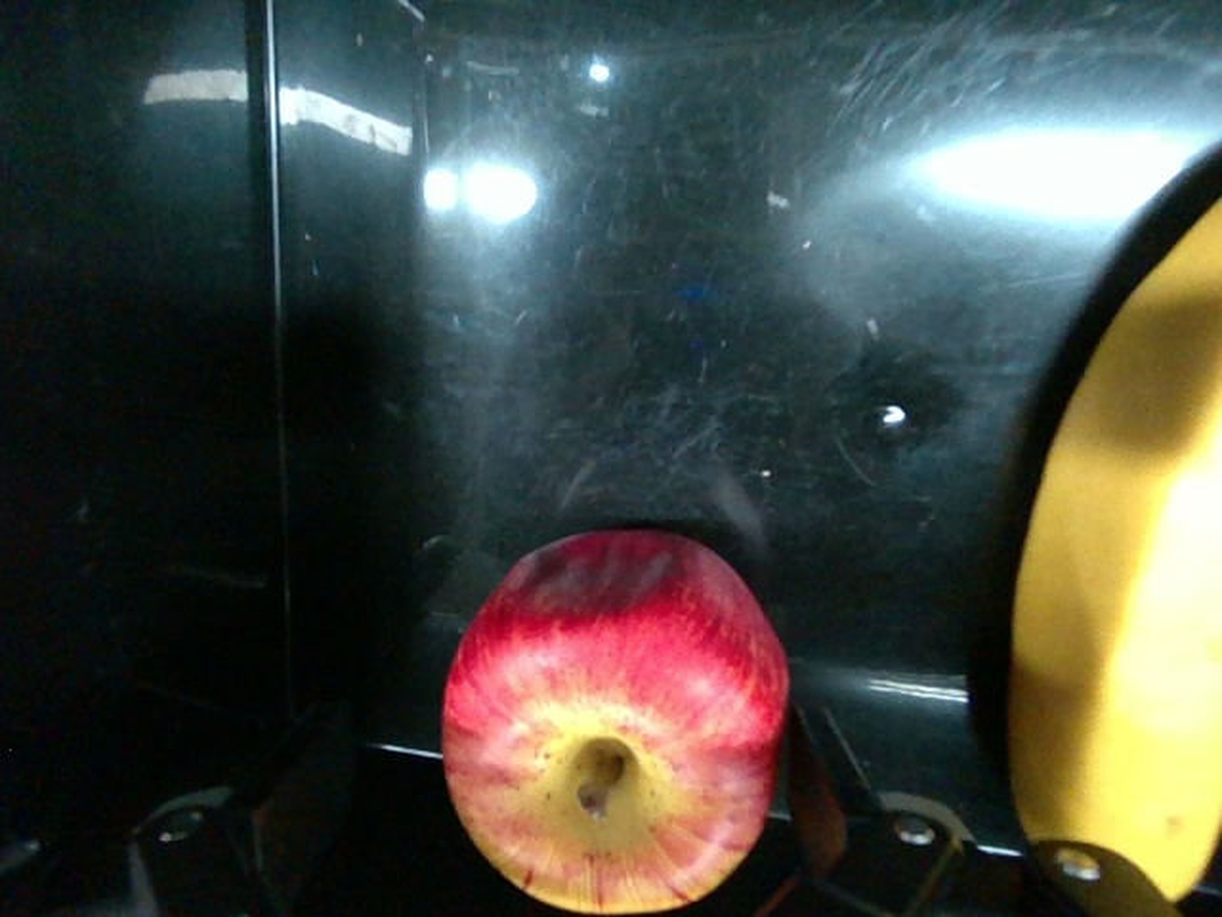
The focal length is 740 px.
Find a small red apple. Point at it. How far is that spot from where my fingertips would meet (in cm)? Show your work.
Where the fingertips would meet: at (570, 746), depth ≈ 16.4 cm
Small red apple: at (615, 717), depth ≈ 12.4 cm
Ahead = object depth - fingertip depth = 12.4 - 16.4 = -4.0 cm
Right of the fingertips ≈ 1.0 cm
Down from the fingertips ≈ -2.0 cm
Straight-line distance = √(ahead² + right² + down²) = √((-4.0)² + 1.0² + (-2.0)²) = 4.6 cm
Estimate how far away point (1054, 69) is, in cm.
14.6
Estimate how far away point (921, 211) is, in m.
0.155
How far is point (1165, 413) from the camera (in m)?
0.130
